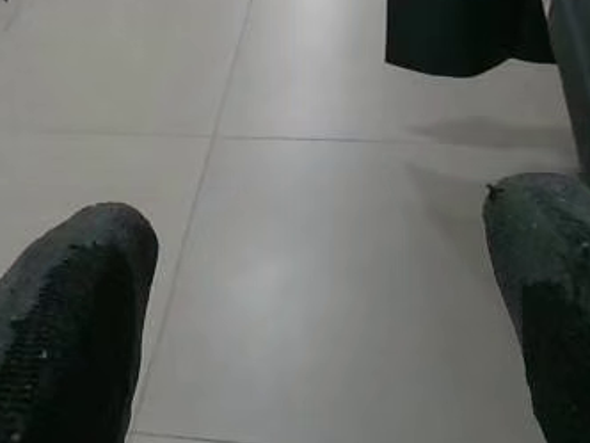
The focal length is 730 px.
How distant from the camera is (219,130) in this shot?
4.210 ft

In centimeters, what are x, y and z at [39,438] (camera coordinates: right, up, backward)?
(-2.2, -1.8, -6.5)

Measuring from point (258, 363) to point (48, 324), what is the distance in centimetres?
91.7

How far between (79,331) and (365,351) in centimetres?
91.9

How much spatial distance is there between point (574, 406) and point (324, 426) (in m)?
0.876

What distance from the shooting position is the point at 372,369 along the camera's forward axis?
3.141 ft

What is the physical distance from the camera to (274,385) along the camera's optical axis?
3.130 feet

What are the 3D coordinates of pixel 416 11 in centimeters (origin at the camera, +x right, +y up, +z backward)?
(17.7, 30.1, -103.5)

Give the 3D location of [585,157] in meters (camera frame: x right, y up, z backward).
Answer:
(0.086, 0.019, -0.216)

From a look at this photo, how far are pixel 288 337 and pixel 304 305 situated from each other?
5.3 cm

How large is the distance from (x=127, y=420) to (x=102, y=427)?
1.3 centimetres

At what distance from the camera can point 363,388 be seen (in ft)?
3.090

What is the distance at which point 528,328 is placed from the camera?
0.085 m

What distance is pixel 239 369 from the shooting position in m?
0.971

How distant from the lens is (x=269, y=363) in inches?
38.25

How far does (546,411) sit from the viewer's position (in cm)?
8.2

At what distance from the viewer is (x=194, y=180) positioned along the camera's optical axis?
120.6cm
